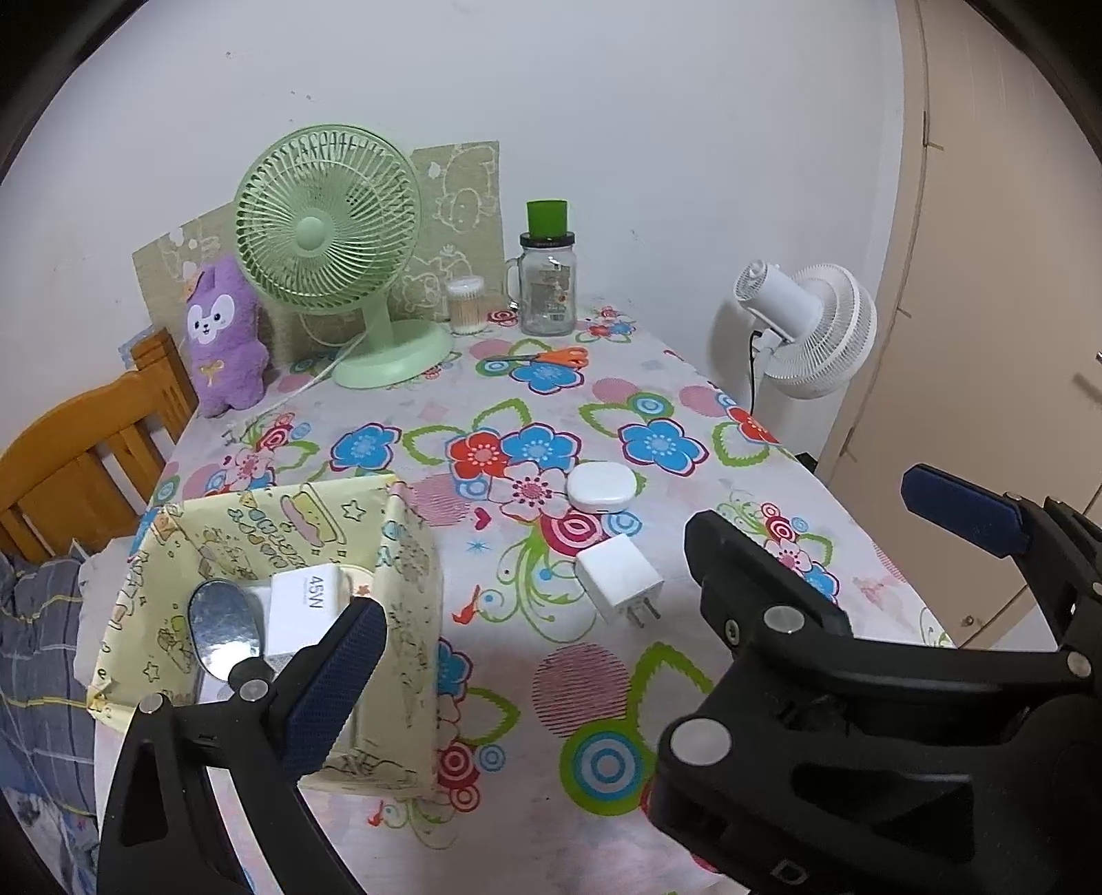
If y coordinates were measured upward from the bottom edge of the photo, which of the green desk fan at pixel (331, 241) or the white plug adapter would have the larger y?
the green desk fan
If a robot that mixes up left and right were told to grab the one on the right in this view, which of the green desk fan at pixel (331, 241) or the white plug adapter would it grab?
the green desk fan
If a cover slid in from the right edge of the image, would the white floor fan at pixel (806, 323) be hidden after or before the white plug adapter?
before
Pulled directly away from the camera, would the white floor fan at pixel (806, 323) lead the way ahead of the purple plush?
yes
Suppose a cable pulls the purple plush and the white plug adapter toward the lens at the same speed. Does the white plug adapter arrive first?
yes
If a banner gradually covered the image from the bottom up, which of the purple plush or the white plug adapter would be hidden first?
the white plug adapter
